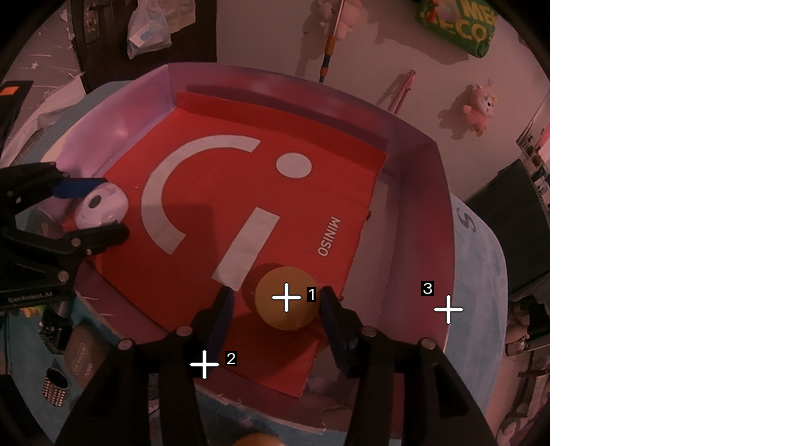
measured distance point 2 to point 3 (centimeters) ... 10.9
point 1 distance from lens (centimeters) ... 11.7
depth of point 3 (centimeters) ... 7.0
